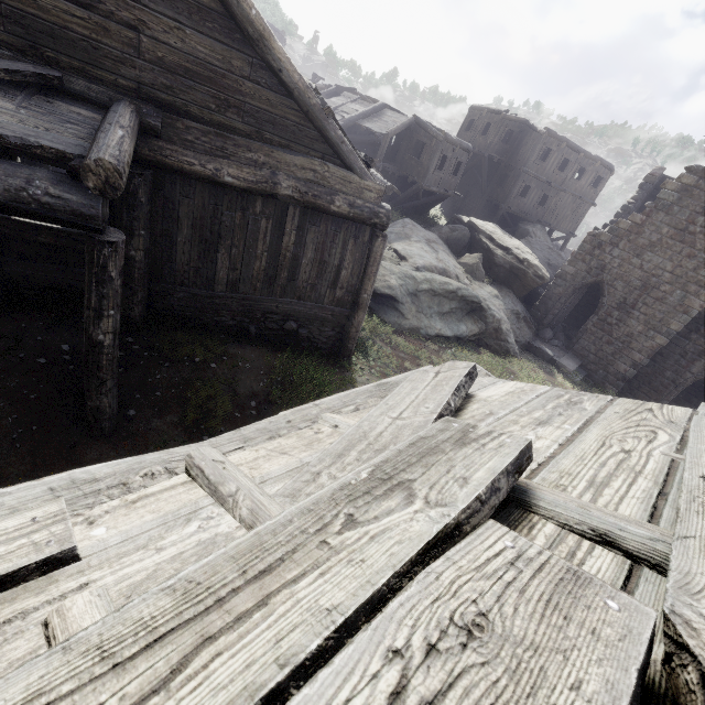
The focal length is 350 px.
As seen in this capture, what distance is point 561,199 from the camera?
30031mm

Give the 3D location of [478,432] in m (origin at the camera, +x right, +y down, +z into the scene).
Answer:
(0.59, 0.37, 1.64)

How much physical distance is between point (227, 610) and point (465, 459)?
3.12ft

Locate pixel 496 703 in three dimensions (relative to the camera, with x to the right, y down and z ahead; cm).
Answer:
(28, 69, 69)

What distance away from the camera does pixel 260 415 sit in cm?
718

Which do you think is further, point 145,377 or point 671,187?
point 671,187

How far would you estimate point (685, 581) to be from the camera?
37.1 inches

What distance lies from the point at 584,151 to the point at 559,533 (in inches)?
1421

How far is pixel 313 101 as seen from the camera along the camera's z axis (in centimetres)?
597

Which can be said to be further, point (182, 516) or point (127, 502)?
point (127, 502)

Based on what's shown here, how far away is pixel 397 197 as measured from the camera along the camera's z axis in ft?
78.1

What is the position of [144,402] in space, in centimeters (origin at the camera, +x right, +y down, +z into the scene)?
(-375, 90, 636)

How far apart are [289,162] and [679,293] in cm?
1923

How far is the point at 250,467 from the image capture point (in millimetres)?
1890

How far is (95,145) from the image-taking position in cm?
404

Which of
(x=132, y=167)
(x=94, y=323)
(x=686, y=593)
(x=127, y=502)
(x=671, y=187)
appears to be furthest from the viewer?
(x=671, y=187)

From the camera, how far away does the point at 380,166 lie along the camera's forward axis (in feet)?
70.5

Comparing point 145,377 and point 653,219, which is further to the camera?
point 653,219

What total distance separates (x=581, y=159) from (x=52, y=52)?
3453 centimetres

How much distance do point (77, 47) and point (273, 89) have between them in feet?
8.73

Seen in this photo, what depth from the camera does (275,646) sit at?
2.59ft

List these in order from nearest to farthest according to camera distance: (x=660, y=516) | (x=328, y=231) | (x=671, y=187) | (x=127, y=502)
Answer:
(x=660, y=516)
(x=127, y=502)
(x=328, y=231)
(x=671, y=187)

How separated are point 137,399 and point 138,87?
196 inches
